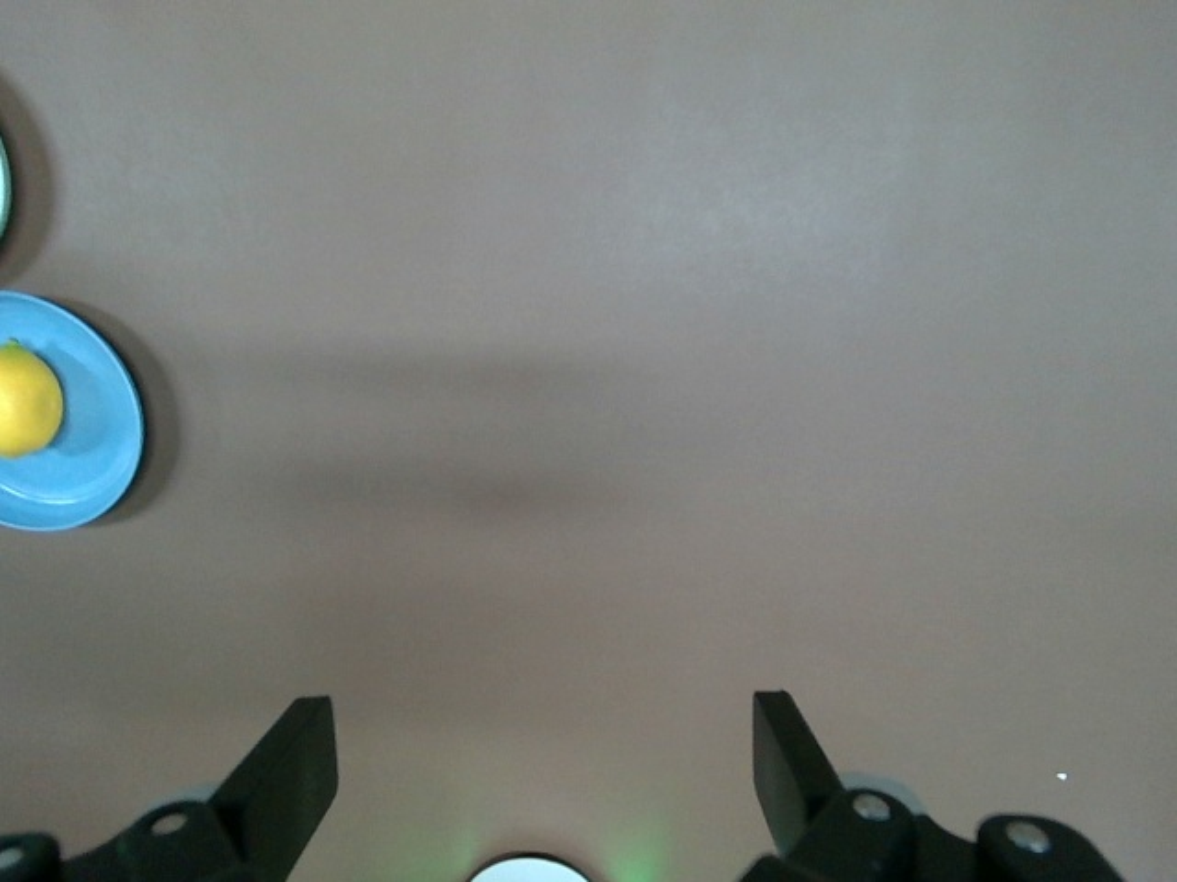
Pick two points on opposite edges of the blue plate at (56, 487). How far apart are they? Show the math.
Physical size ≈ 18.0 cm
Edge pixels: (71, 313), (71, 526)
Apparent size = 526 - 313 = 213 px
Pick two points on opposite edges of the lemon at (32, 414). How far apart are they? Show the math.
Physical size ≈ 7.6 cm
Edge pixels: (32, 353), (32, 451)
Apparent size = 451 - 353 = 98 px
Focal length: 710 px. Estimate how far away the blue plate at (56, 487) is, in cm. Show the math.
Distance = focal length * physical size / apparent size = 710 * 18.0 / 213 = 60.0 cm
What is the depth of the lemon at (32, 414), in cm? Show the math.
Distance = focal length * physical size / apparent size = 710 * 7.6 / 98 = 55.1 cm
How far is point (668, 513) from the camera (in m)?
0.593
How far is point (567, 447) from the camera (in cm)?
58.4
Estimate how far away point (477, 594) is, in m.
0.618
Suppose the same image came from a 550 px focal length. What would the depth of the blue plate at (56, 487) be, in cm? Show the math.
Distance = focal length * physical size / apparent size = 550 * 18.0 / 213 = 46.5 cm
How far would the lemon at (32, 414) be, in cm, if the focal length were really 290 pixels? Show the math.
Distance = focal length * physical size / apparent size = 290 * 7.6 / 98 = 22.5 cm
